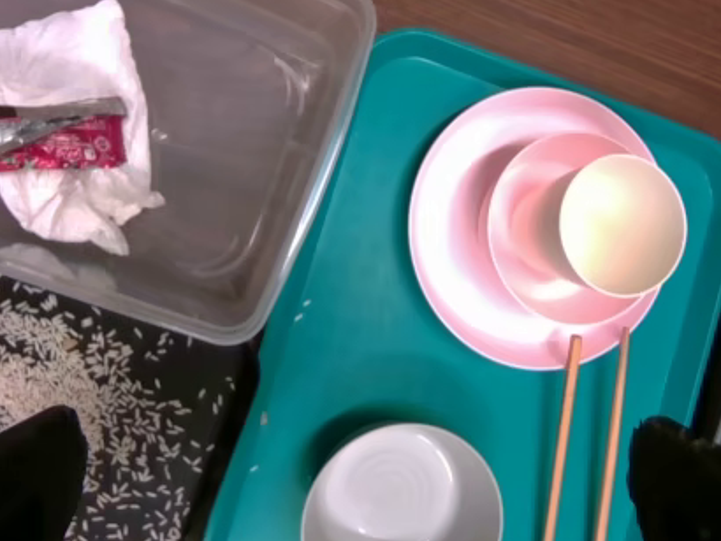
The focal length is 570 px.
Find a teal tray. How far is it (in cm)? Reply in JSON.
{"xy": [368, 366], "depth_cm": 37.6}
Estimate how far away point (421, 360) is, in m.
0.382
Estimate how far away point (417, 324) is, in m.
0.382
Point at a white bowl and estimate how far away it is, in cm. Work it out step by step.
Location: (403, 497)
Edges: (313, 487), (496, 487)
Size in the image = 496 - 313 = 183 px
Actual size: about 11.4 cm
Distance from the camera = focal length * actual size / size in the image = 570 * 11.4 / 183 = 35.5 cm
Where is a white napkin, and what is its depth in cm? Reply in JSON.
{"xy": [55, 60], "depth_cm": 31.9}
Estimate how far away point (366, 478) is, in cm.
36.9
